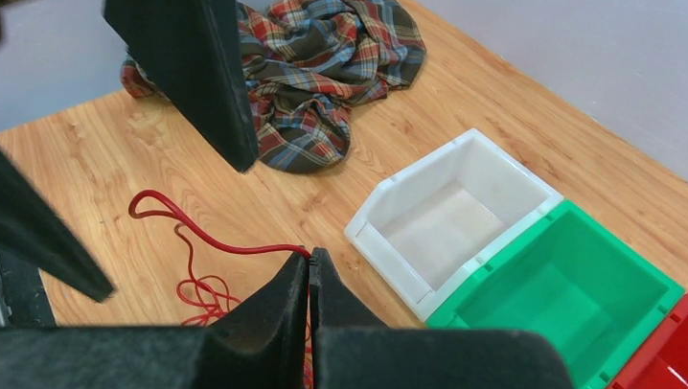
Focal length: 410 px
1. how far the point at (590, 304) from the point at (569, 147)
1: 42.1 cm
2: 23.3 cm
3: 76.2 cm
4: 137.8 cm
2
2. how far the point at (413, 39) from the point at (17, 216)
1: 180.8 cm
2: 304.4 cm
3: 107.4 cm
4: 63.8 cm
4
3. how far the point at (476, 140) from the point at (304, 220)
1: 21.0 cm
2: 14.7 cm
1
4. Need depth of the point at (569, 147) from the camera.
1: 56.8 cm
2: 32.1 cm
1
5. What's the additional depth of the point at (672, 54) compared with the point at (590, 304)?
1: 1.9 cm
2: 3.7 cm
3: 7.2 cm
3
6. What depth does the camera see the point at (304, 220) at?
1: 46.8 cm
2: 32.9 cm
1
7. Compare the depth of the point at (17, 216) and the point at (413, 39). Which is farther?
1: the point at (413, 39)
2: the point at (17, 216)
1
8. What's the camera depth reading for the point at (476, 140)?
1: 45.5 cm
2: 30.7 cm
1
